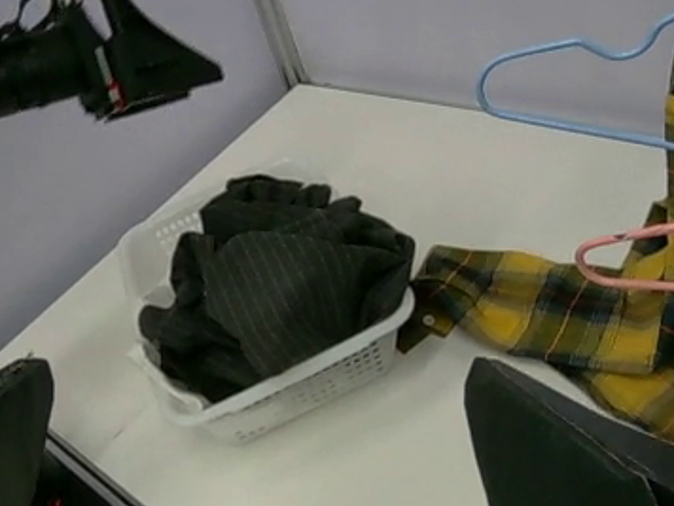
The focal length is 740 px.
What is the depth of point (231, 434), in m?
0.758
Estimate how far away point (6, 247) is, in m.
1.038
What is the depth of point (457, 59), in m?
1.056
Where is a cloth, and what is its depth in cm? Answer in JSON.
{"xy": [286, 270], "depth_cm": 66.1}
